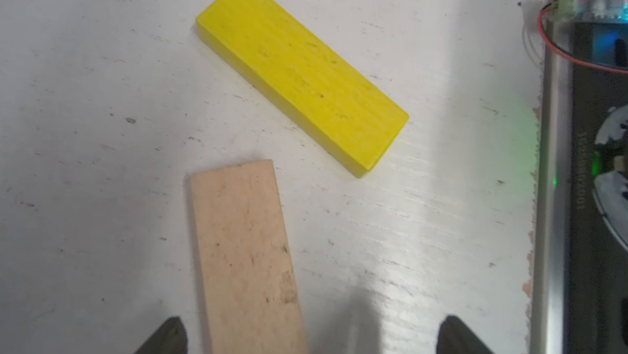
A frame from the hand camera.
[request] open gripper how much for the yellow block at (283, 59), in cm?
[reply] about 3.0 centimeters
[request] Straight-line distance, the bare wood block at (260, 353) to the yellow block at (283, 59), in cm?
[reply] about 9.3 centimeters
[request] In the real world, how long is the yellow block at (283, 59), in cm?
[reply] about 8.7 centimeters
